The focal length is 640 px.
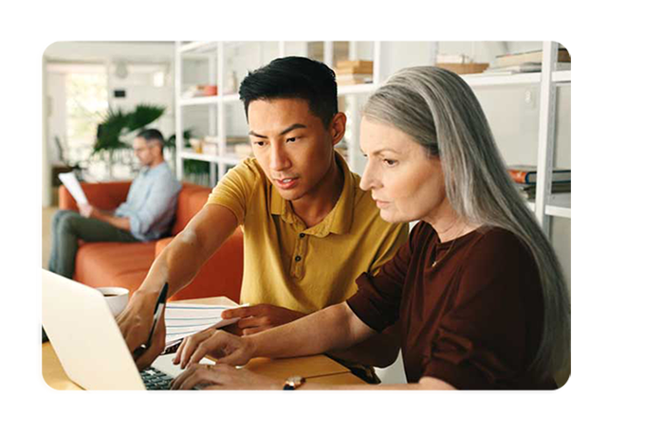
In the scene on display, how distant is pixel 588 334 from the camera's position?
1156 mm

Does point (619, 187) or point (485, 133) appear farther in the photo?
point (619, 187)

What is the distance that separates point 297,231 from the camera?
137 cm

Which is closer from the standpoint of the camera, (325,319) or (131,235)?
(325,319)

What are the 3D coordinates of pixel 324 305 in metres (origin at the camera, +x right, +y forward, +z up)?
(-0.01, 1.35, -0.19)

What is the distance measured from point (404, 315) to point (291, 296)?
0.35m

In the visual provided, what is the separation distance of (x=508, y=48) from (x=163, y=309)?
1806 millimetres

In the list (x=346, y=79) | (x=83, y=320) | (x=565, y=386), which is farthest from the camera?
(x=346, y=79)

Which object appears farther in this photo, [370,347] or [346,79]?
[346,79]

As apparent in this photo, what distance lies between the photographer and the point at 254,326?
3.89 ft

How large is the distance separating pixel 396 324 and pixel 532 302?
52cm

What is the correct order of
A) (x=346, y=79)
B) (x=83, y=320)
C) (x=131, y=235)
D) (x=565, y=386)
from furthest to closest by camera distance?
(x=131, y=235), (x=346, y=79), (x=565, y=386), (x=83, y=320)

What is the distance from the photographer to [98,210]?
12.2ft

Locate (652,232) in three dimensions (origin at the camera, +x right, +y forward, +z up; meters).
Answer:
(0.59, 1.20, -0.03)

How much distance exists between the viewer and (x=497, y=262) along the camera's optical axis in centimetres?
83

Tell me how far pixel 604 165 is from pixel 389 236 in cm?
44

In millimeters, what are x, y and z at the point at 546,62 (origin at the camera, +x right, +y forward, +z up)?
(498, 1491, 360)

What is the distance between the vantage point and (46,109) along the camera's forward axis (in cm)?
787

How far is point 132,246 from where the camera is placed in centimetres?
356

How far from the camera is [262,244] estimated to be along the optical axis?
139cm

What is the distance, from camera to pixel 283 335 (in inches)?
43.6

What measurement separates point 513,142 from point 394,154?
1500 mm

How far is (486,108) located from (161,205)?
1.75m
